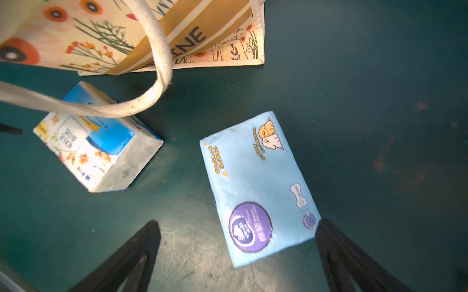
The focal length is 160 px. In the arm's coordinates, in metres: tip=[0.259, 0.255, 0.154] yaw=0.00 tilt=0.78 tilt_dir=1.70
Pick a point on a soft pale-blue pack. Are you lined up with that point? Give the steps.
Soft pale-blue pack: pixel (268, 214)
Going straight down, the gripper lands at: (243, 216)
Error right in the image ≈ 0.027 m
Error up in the image ≈ 0.003 m
Image right, in the arm's axes = (cos(yaw), sin(yaw)) = (cos(0.00), sin(0.00)) = (1.000, 0.000)
Image up, in the arm's axes = (-sin(yaw), cos(yaw)) = (0.000, 1.000)
Move = error right * image right + error up * image up = 0.027 * (1.000, 0.000) + 0.003 * (0.000, 1.000) = (0.027, 0.003) m
Goal = tip + move = (0.259, 0.255) + (0.027, 0.003) = (0.286, 0.258) m
Length of the move = sqrt(0.027^2 + 0.003^2) = 0.027 m
Lined up (within 0.02 m)? 0.027 >= 0.02, so no
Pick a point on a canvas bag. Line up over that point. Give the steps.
Canvas bag: pixel (91, 37)
Going straight down, the gripper lands at: (243, 216)
Error right in the image ≈ -0.135 m
Error up in the image ≈ 0.149 m
Image right, in the arm's axes = (cos(yaw), sin(yaw)) = (cos(0.00), sin(0.00)) = (1.000, 0.000)
Image up, in the arm's axes = (-sin(yaw), cos(yaw)) = (0.000, 1.000)
Move = error right * image right + error up * image up = -0.135 * (1.000, 0.000) + 0.149 * (0.000, 1.000) = (-0.135, 0.149) m
Goal = tip + move = (0.259, 0.255) + (-0.135, 0.149) = (0.124, 0.404) m
Length of the move = sqrt((-0.135)^2 + 0.149^2) = 0.201 m
Lined up already (within 0.02 m)? 0.201 >= 0.02, so no
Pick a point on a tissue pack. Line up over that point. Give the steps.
Tissue pack: pixel (104, 149)
Going straight down, the gripper lands at: (243, 216)
Error right in the image ≈ -0.170 m
Error up in the image ≈ 0.068 m
Image right, in the arm's axes = (cos(yaw), sin(yaw)) = (cos(0.00), sin(0.00)) = (1.000, 0.000)
Image up, in the arm's axes = (-sin(yaw), cos(yaw)) = (0.000, 1.000)
Move = error right * image right + error up * image up = -0.170 * (1.000, 0.000) + 0.068 * (0.000, 1.000) = (-0.170, 0.068) m
Goal = tip + move = (0.259, 0.255) + (-0.170, 0.068) = (0.089, 0.323) m
Length of the move = sqrt((-0.170)^2 + 0.068^2) = 0.183 m
Lined up already (within 0.02 m)? 0.183 >= 0.02, so no
